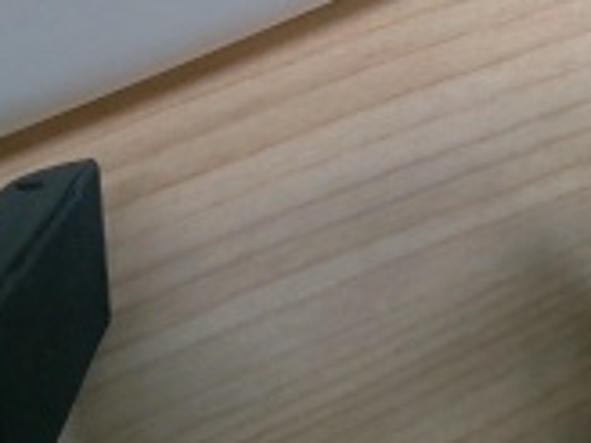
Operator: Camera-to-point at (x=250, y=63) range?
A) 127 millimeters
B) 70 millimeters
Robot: A
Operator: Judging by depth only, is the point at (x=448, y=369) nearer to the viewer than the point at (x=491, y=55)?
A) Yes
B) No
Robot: A
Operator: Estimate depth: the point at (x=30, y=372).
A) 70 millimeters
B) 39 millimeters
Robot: A
